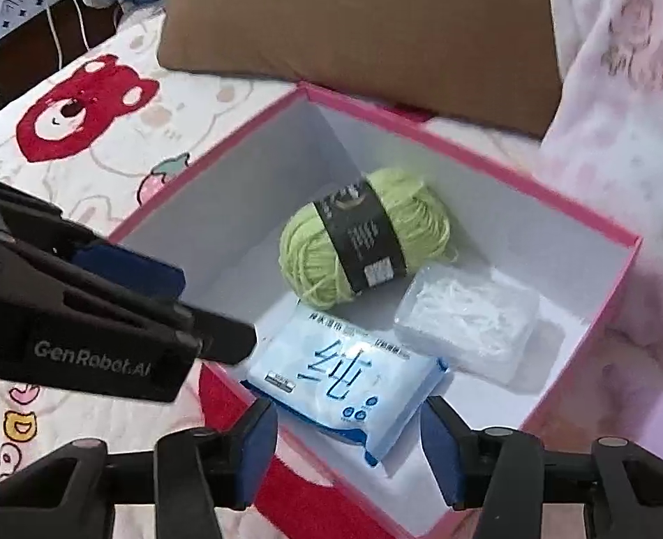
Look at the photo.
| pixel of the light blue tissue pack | [350, 375] |
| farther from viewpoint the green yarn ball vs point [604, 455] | the green yarn ball |
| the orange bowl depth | not in the image |
